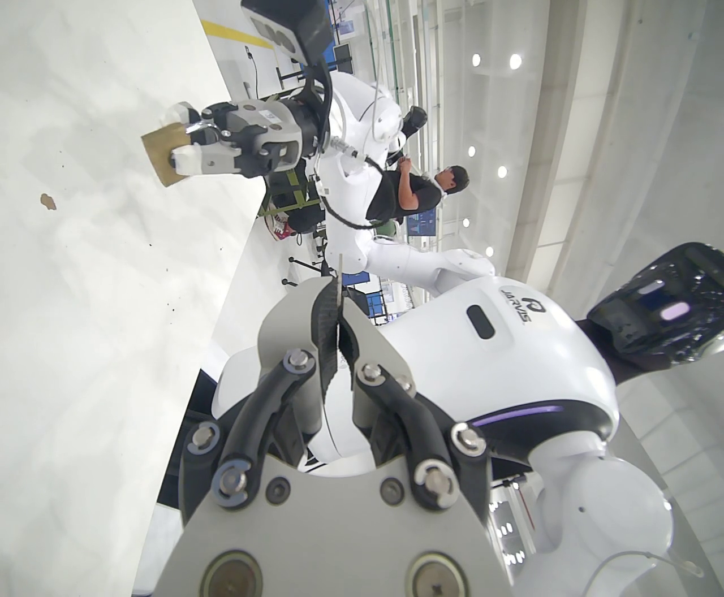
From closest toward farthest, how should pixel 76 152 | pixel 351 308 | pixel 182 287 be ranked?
pixel 351 308 → pixel 76 152 → pixel 182 287

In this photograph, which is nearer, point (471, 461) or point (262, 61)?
point (471, 461)

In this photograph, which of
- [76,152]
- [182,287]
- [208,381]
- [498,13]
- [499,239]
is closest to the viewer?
[76,152]

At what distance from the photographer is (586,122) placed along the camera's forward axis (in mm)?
3334

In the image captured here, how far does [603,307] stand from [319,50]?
0.57 m

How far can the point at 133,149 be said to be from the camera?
30.8 cm

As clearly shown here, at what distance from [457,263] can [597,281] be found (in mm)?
4910

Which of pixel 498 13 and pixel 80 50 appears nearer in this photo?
pixel 80 50

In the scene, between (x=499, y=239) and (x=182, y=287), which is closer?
(x=182, y=287)

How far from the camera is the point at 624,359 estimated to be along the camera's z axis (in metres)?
0.41

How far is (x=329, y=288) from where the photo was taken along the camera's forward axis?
0.12m

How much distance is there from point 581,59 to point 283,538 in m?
4.92

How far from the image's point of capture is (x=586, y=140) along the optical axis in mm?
3472

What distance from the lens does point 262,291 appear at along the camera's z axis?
210.0 cm

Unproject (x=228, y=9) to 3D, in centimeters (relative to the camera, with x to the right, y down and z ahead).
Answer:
(-105.3, -268.2, 226.0)

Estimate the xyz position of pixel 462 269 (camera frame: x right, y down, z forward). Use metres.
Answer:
(0.262, -0.069, 0.586)

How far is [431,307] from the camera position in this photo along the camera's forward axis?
1.574ft

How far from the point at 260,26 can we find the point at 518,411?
485mm

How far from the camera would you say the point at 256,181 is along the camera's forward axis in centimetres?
69.1

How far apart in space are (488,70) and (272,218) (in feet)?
14.16

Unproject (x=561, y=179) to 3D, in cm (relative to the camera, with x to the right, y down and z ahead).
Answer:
(322.2, -179.1, 380.4)

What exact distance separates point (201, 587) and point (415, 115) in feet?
9.56

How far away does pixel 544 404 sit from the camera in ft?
1.09
